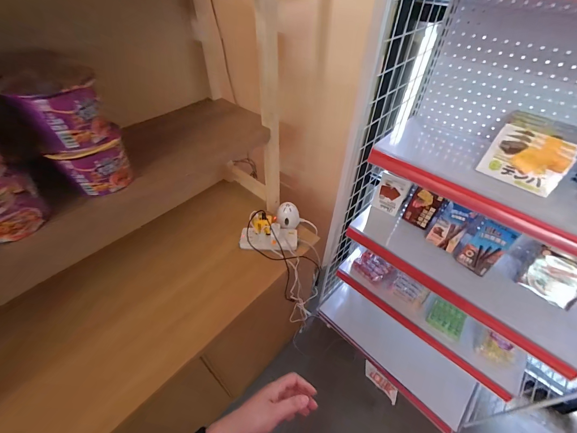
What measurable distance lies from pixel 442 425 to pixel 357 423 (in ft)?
1.117

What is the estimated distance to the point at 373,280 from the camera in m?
1.035

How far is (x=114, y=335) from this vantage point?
2.202 ft

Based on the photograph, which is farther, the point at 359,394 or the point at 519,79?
the point at 359,394

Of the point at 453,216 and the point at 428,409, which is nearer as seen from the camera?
the point at 453,216

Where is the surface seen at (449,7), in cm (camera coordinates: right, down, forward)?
(40.4, -52.5, 67.1)

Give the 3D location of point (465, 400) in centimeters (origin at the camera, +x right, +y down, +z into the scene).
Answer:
(70.7, 73.6, 106.7)

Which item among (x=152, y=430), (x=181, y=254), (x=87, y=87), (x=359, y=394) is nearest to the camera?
(x=87, y=87)

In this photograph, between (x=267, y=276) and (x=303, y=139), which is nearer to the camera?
(x=267, y=276)

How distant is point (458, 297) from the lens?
0.768 meters

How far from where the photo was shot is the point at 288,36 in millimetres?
862

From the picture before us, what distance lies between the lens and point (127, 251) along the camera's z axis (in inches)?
31.06

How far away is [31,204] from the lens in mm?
432

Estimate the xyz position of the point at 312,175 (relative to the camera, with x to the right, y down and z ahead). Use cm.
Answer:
(10.9, -18.7, 123.3)

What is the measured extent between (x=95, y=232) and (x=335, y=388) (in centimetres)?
117.8

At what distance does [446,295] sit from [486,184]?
36.9 cm

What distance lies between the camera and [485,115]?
2.435ft

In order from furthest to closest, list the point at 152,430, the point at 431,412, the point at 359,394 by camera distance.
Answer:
the point at 359,394
the point at 431,412
the point at 152,430

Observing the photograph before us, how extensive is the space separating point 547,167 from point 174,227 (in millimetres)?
973

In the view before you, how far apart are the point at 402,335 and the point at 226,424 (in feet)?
3.741

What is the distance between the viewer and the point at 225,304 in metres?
0.755

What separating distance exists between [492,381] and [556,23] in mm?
988

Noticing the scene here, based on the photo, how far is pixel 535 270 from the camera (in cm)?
74.8
